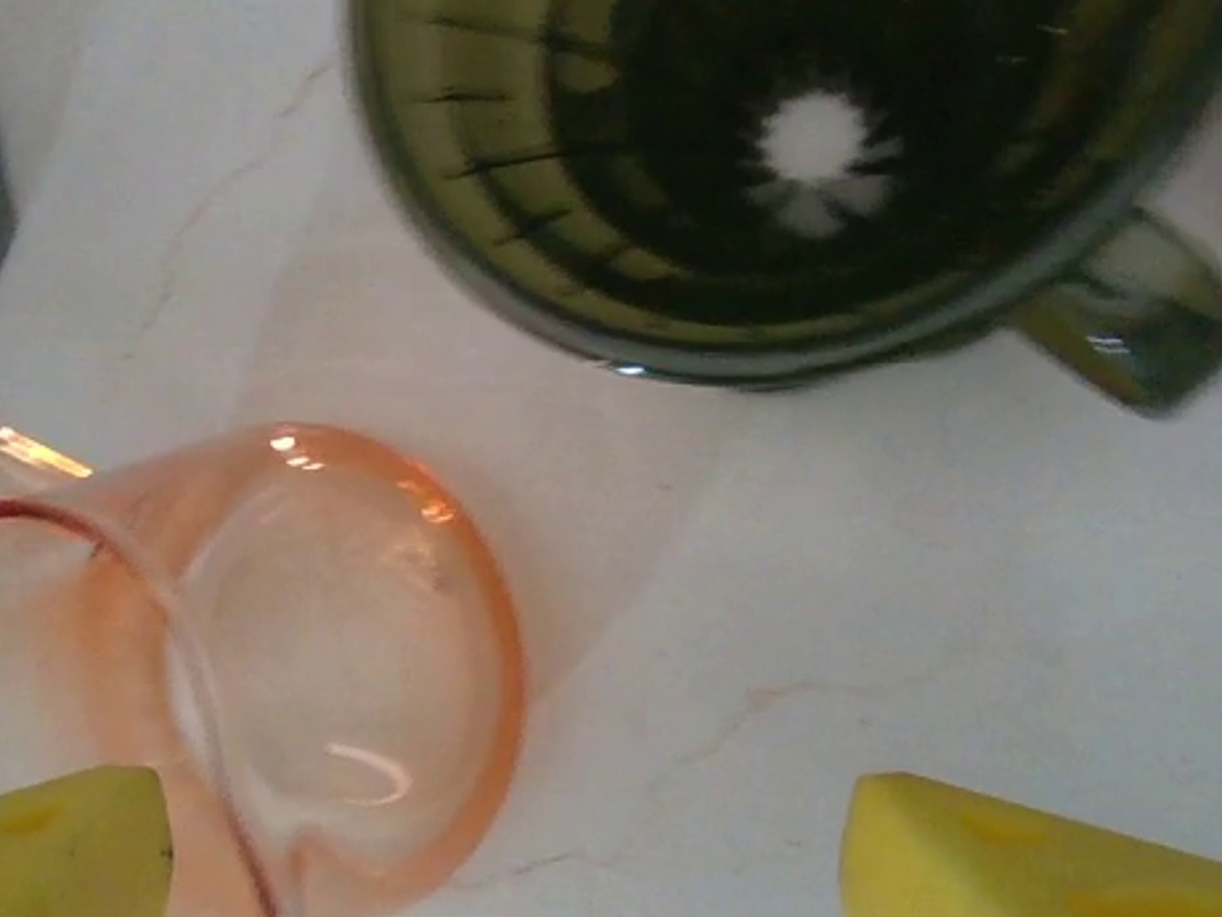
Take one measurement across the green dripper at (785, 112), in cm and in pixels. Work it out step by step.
Real size ≈ 9.5 cm
Edges: (359, 112), (1204, 112)
Apparent size = 1204 - 359 = 845 px
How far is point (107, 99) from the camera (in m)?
0.258
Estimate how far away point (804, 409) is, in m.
0.193
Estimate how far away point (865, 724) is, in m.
0.187
